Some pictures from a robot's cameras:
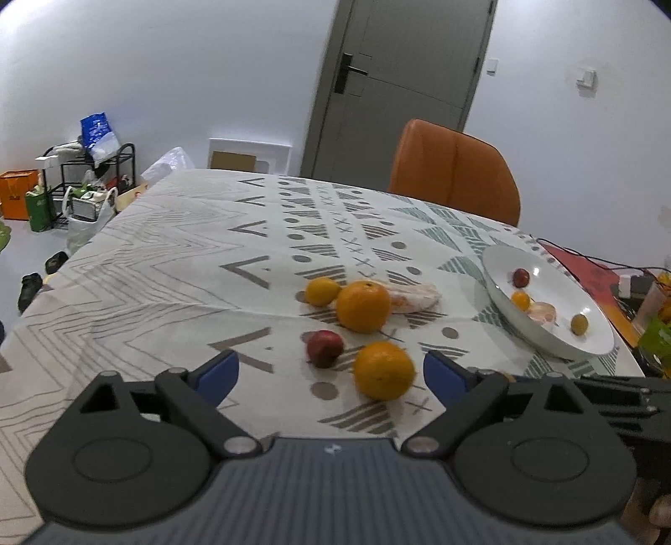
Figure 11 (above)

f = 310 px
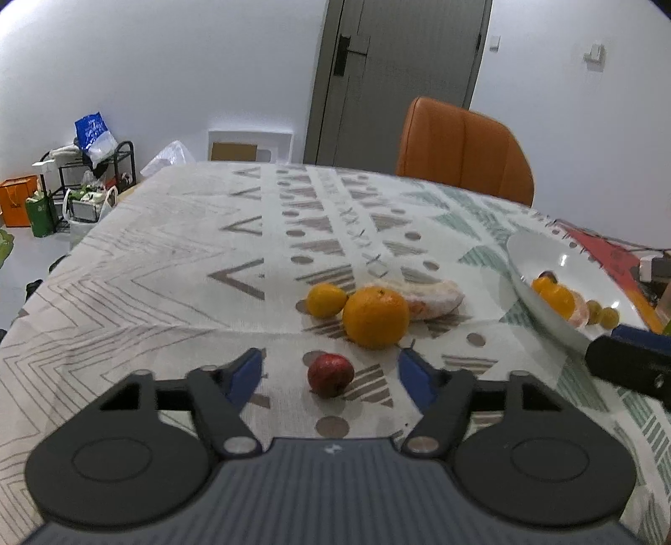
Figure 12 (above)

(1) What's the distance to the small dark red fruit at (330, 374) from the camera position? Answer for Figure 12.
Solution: 159mm
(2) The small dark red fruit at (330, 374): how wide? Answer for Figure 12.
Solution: 24mm
